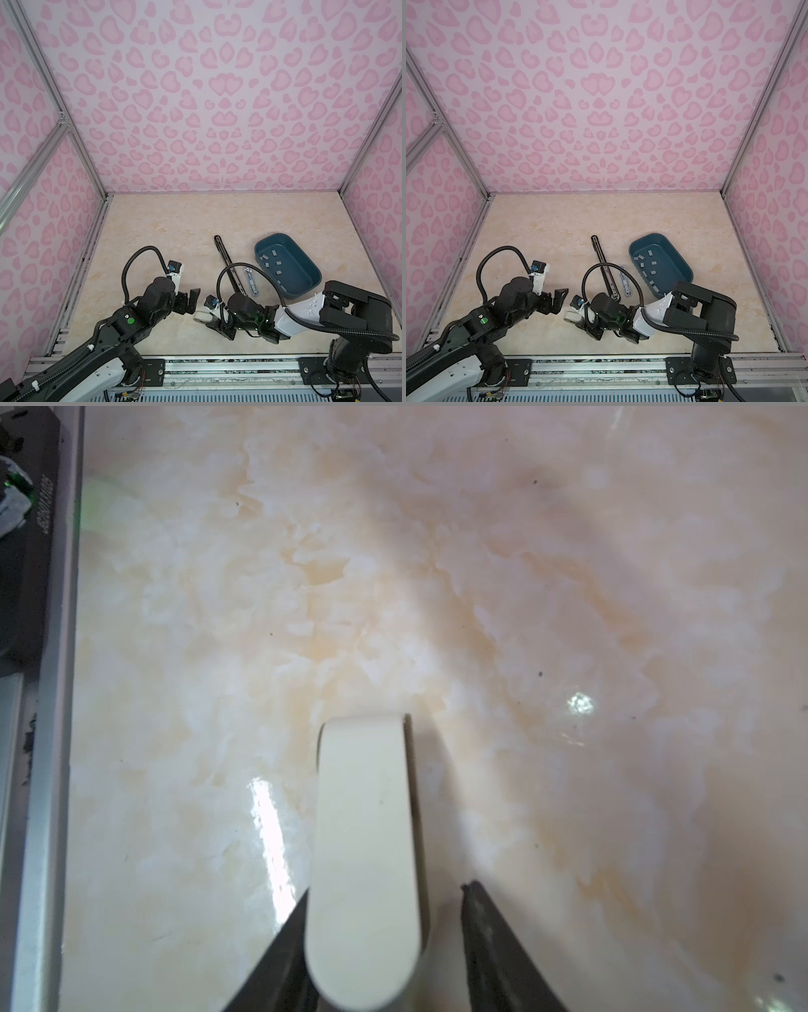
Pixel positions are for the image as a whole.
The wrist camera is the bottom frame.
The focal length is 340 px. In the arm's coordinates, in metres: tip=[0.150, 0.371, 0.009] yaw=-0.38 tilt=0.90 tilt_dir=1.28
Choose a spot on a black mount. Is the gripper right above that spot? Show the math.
Black mount: at (45, 506)
Spot straight below the gripper: (388, 903)
Gap right in the image ~ -0.187 m
Gap up in the image ~ 0.177 m
Image right, in the arm's axes = (cos(yaw), sin(yaw)) = (cos(-0.38), sin(-0.38)) = (0.929, -0.371)
Image up, in the arm's axes = (-sin(yaw), cos(yaw)) = (0.371, 0.929)
Move = gap right * image right + gap up * image up = -0.187 * (0.929, -0.371) + 0.177 * (0.371, 0.929) = (-0.108, 0.234) m
Target = tip + move = (0.150, 0.371) + (-0.108, 0.234) = (0.042, 0.605) m
Length of the move = sqrt((-0.108)**2 + 0.234**2) = 0.258 m
Lined up (within 0.02 m)? 0.258 >= 0.02, so no
